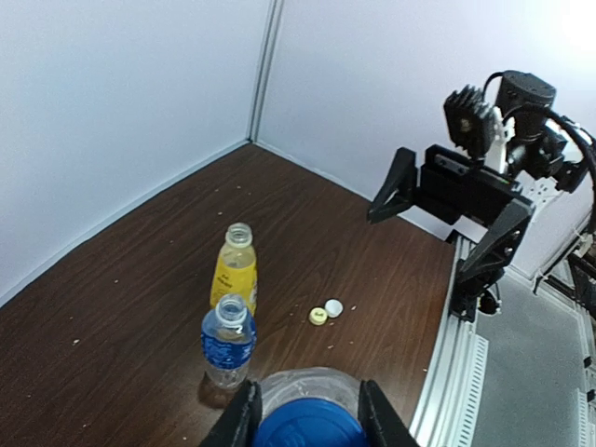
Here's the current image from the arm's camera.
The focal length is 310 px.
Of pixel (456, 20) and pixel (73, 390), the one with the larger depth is pixel (456, 20).
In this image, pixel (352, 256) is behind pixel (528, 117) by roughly 45.5 cm.
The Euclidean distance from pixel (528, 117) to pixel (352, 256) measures 49.6 cm.
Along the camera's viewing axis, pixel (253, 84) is 86.6 cm out.
